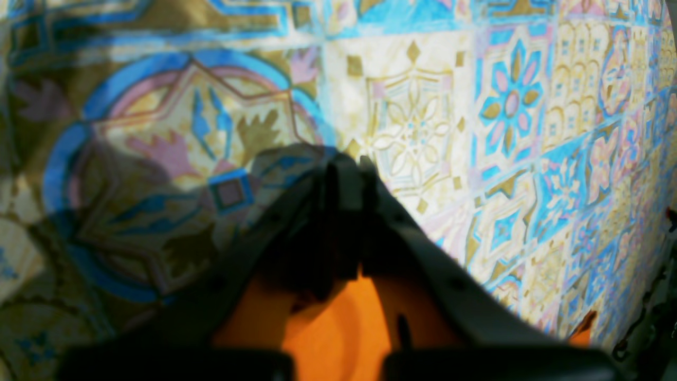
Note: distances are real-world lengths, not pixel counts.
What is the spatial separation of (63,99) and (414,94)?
0.125 m

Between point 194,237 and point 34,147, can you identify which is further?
point 194,237

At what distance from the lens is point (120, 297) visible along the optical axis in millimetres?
87

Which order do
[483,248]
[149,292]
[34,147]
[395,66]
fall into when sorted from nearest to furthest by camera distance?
[34,147] < [149,292] < [395,66] < [483,248]

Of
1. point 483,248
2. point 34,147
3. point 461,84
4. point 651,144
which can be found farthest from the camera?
point 651,144

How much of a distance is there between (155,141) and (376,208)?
0.225ft

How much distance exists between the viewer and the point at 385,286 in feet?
0.302

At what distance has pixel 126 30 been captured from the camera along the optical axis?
7.5cm

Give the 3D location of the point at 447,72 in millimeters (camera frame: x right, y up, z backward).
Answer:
(53, 61, -145)

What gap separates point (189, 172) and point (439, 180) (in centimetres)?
12.3

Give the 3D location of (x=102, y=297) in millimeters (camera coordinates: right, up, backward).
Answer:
(-72, -31, -84)

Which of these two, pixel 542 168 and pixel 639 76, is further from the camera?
pixel 639 76

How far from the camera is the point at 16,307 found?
0.244 ft

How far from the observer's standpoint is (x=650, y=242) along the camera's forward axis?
0.522 meters

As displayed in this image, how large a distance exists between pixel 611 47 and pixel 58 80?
37.3 centimetres

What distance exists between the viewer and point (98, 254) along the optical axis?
0.081m

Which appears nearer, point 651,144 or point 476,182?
point 476,182

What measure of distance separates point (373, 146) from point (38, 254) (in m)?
0.115

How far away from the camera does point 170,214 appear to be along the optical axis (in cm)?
8.9

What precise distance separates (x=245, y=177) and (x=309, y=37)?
0.182 ft

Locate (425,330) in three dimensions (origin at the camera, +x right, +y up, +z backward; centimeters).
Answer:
(1.9, -3.2, -6.7)

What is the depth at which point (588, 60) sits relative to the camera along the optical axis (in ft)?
0.752

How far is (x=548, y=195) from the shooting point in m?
0.240
